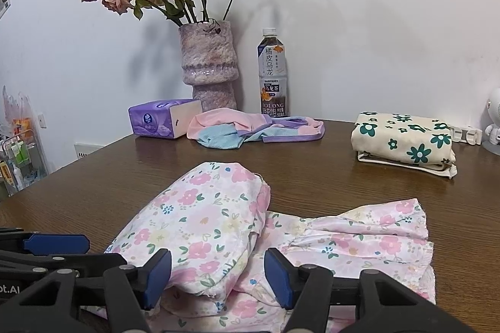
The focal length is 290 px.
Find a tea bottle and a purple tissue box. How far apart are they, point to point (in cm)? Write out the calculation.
Tea bottle: at (272, 77), depth ≈ 58.0 cm
Purple tissue box: at (162, 119), depth ≈ 55.5 cm
Difference across the image ≈ 25.1 cm
Depth difference = 58.0 - 55.5 = 2.5 cm
Straight-line distance = √(difference across the image² + depth difference²) = √(25.1² + 2.5²) = 25.2 cm
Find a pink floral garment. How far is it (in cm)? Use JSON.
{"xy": [207, 225], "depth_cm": 21.2}
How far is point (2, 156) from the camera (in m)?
1.477
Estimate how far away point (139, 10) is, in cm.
54.0
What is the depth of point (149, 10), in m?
0.746
